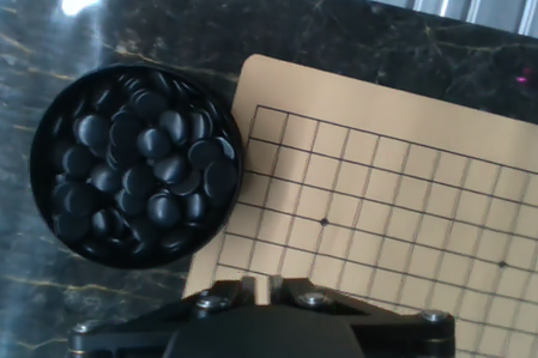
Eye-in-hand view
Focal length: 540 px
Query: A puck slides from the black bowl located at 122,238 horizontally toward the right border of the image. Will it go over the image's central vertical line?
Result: yes
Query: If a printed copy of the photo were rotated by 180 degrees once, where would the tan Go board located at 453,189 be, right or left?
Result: left
